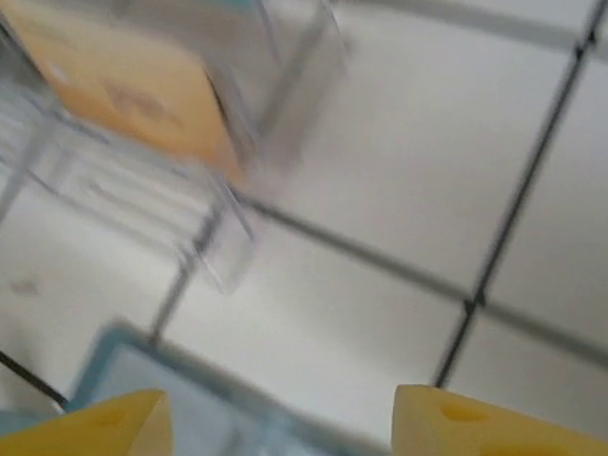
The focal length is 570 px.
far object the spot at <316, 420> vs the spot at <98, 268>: spot at <98, 268>
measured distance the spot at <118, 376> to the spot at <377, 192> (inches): 4.6
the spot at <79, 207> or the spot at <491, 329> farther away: spot at <79, 207>
